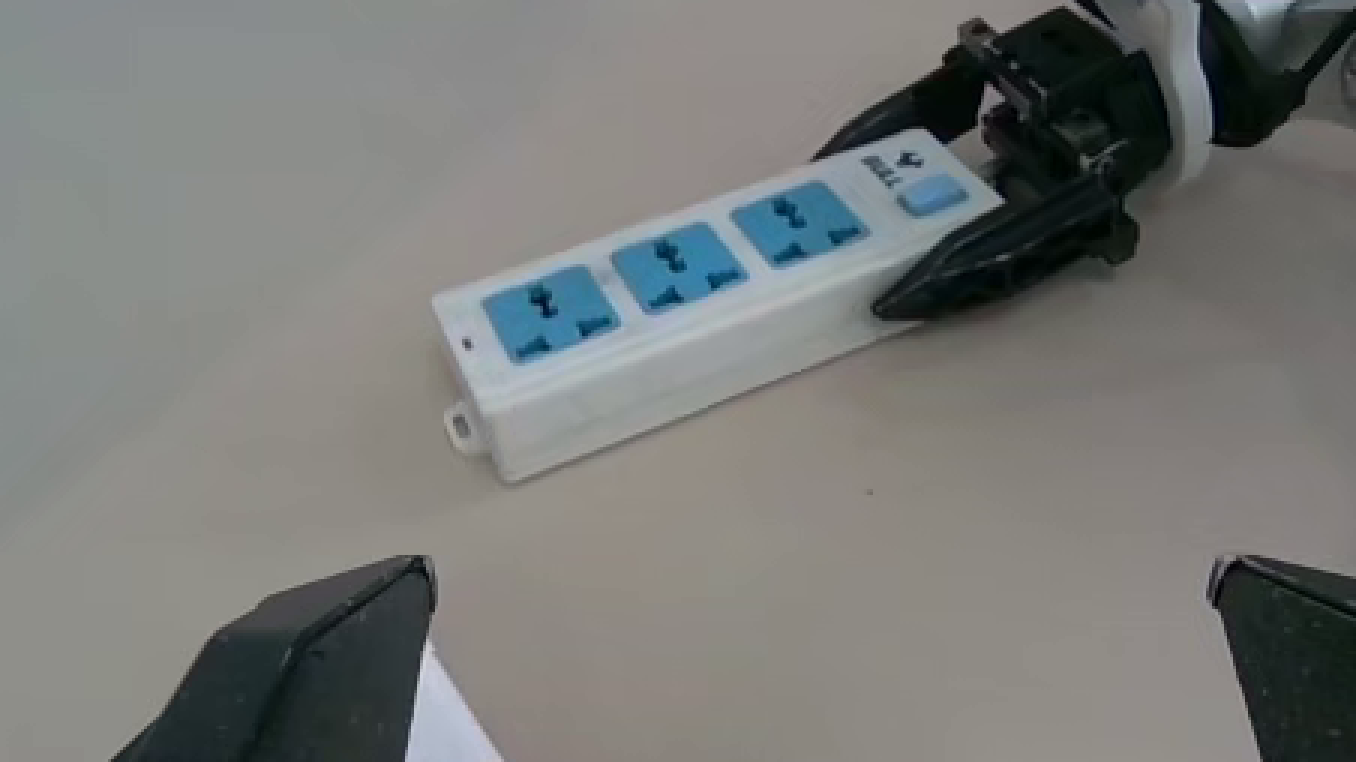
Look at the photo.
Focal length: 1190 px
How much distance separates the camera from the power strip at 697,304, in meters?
It's roughly 0.337 m from the lens.
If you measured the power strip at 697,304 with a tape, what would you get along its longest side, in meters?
0.165 m or so.
